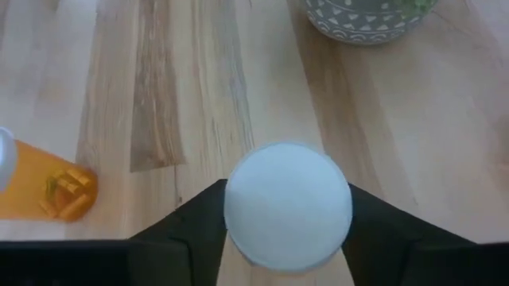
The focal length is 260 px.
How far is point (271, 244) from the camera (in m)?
0.08
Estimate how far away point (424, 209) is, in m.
0.14
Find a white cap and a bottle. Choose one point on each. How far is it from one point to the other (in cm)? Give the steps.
White cap: at (289, 195), depth: about 8.7 cm
Bottle: at (48, 187), depth: about 14.2 cm
Offset in the image plane: about 12.7 cm
Depth offset = 14.2 - 8.7 = 5.5 cm
Total distance = sqrt(offset in the image plane^2 + depth offset^2) = sqrt(12.7^2 + 5.5^2) = 13.8 cm
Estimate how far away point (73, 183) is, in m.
0.16
